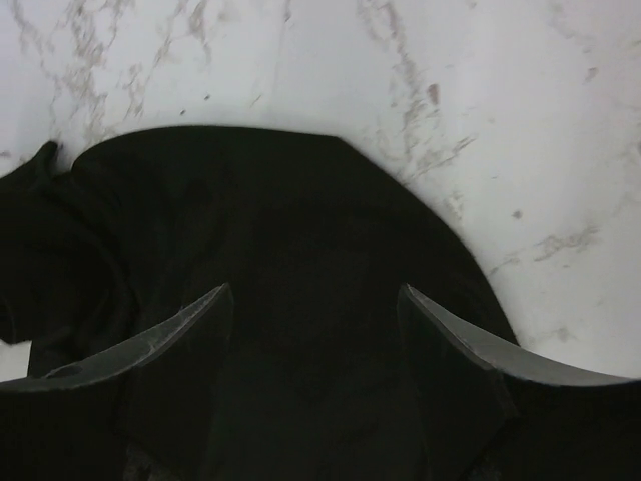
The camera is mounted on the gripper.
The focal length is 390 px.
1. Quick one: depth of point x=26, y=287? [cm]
approx. 24.6 centimetres
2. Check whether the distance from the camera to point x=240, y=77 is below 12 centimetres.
no
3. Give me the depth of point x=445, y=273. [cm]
approx. 24.3 centimetres
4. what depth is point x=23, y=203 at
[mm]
approx. 261 millimetres
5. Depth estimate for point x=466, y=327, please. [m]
approx. 0.101 metres
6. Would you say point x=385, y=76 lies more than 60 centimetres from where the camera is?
no
